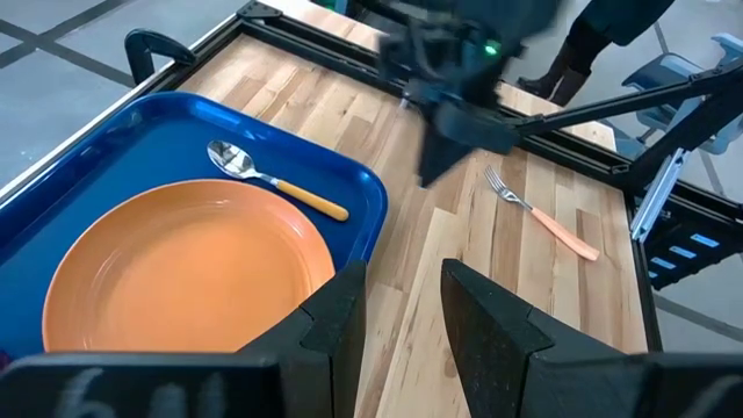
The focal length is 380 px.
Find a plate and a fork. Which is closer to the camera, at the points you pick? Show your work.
Plate: pixel (192, 267), depth: about 39.1 cm
Fork: pixel (584, 250), depth: about 54.7 cm
Compare the depths: 39.1 < 54.7
Closer to the camera: plate
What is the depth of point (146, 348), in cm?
33.8
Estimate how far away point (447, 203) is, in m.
0.545
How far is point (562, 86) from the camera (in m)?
2.145
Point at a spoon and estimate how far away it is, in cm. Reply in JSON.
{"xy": [230, 158], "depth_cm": 48.8}
